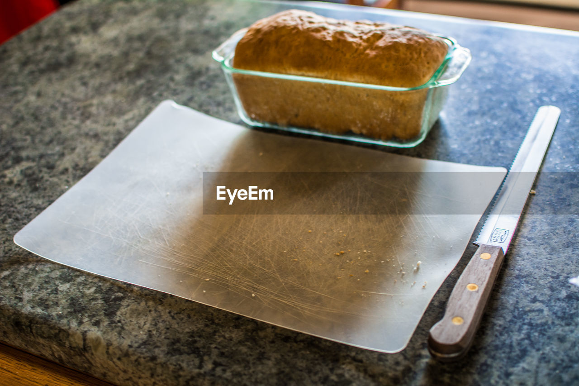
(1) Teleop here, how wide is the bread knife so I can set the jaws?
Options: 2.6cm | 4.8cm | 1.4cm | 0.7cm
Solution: 2.6cm
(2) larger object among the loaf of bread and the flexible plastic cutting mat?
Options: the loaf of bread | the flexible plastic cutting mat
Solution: the flexible plastic cutting mat
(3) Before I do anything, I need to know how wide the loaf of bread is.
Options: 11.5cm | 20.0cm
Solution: 11.5cm
